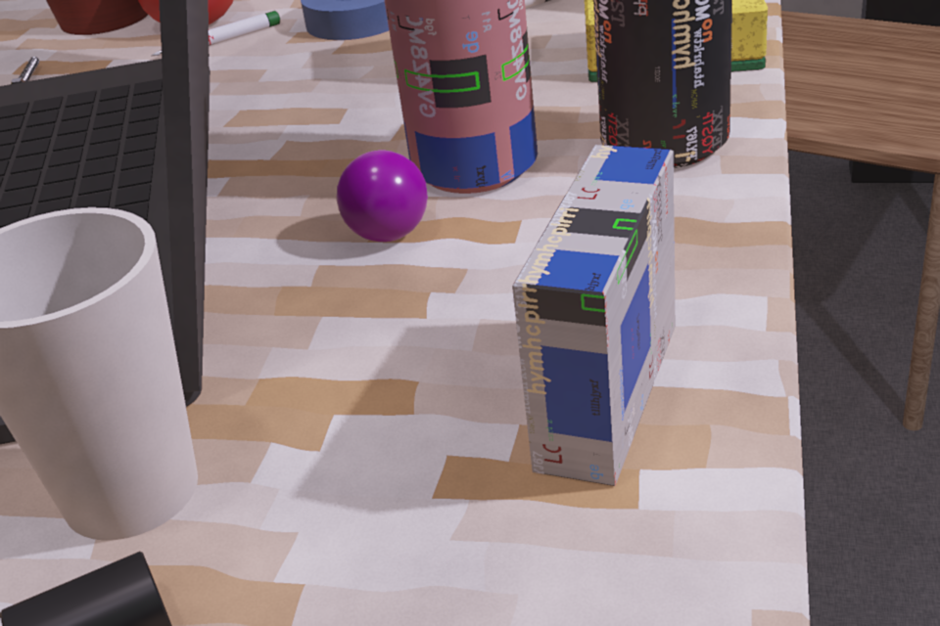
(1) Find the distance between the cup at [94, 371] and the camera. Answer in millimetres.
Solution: 335 millimeters
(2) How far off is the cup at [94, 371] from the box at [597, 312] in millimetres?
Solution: 146 millimeters
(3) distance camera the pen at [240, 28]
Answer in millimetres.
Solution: 741 millimeters
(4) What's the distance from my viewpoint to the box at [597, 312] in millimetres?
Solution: 334 millimeters
